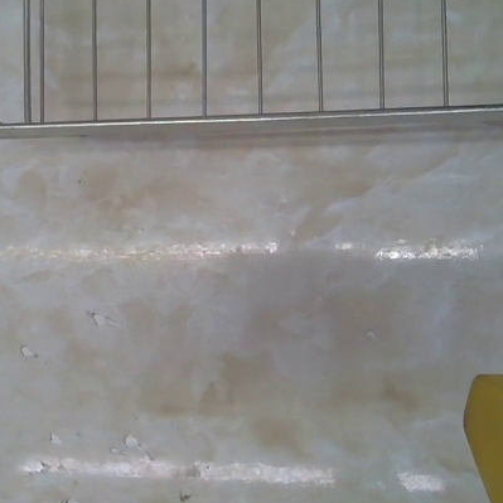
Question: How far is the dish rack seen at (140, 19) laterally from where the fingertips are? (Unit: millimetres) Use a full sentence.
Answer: Laterally, the dish rack seen at (140, 19) lies away from the gripper tips by 47 millimeters to the left.

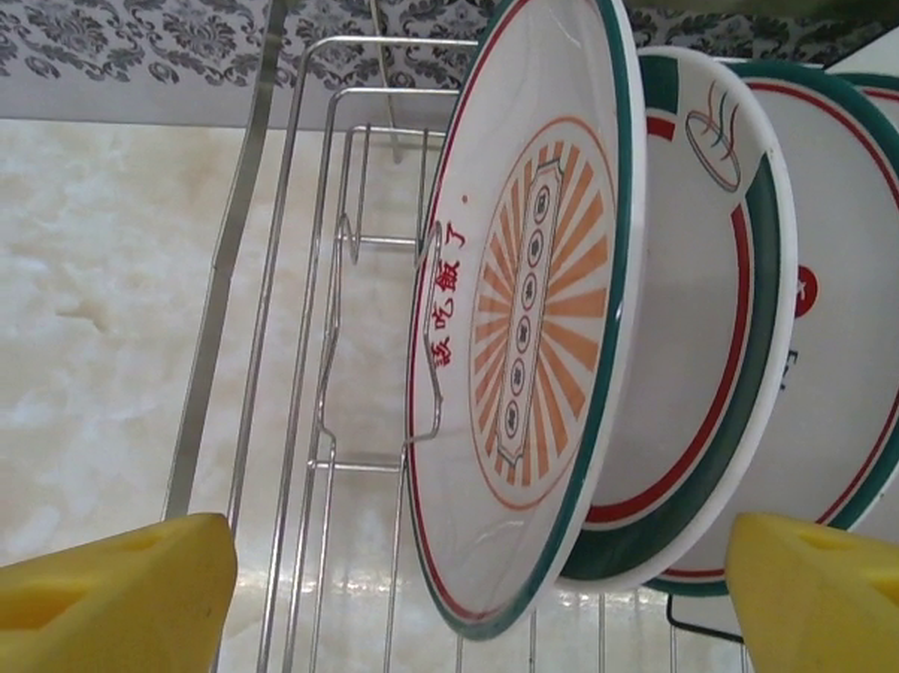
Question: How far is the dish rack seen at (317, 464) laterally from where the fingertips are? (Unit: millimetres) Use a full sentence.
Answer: Laterally, the dish rack seen at (317, 464) lies away from the gripper tips by 78 millimeters to the left.

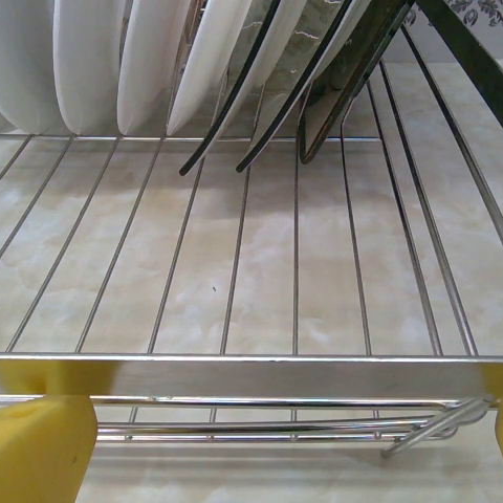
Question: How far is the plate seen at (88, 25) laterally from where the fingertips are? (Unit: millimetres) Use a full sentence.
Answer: Laterally, the plate seen at (88, 25) lies away from the gripper tips by 103 millimeters to the left.

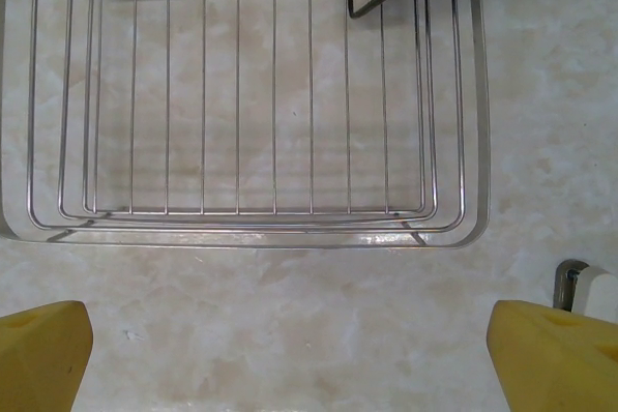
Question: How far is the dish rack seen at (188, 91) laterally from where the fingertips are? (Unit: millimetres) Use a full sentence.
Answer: Laterally, the dish rack seen at (188, 91) lies away from the gripper tips by 88 millimeters to the left.

